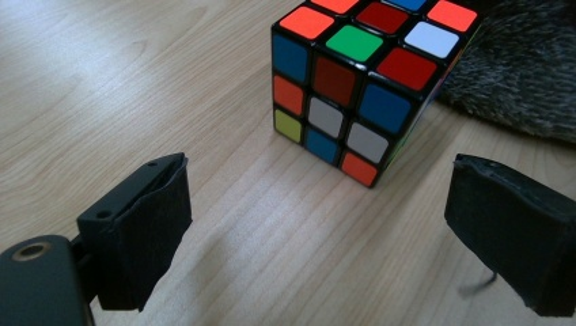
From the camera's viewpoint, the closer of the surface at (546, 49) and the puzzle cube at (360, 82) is the puzzle cube at (360, 82).
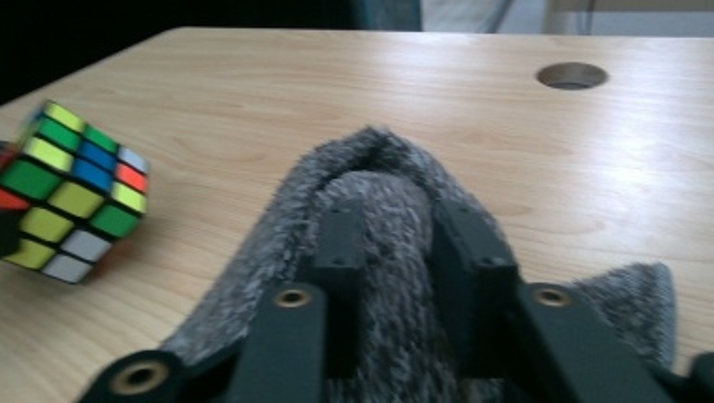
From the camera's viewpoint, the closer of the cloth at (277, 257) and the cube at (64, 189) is the cloth.
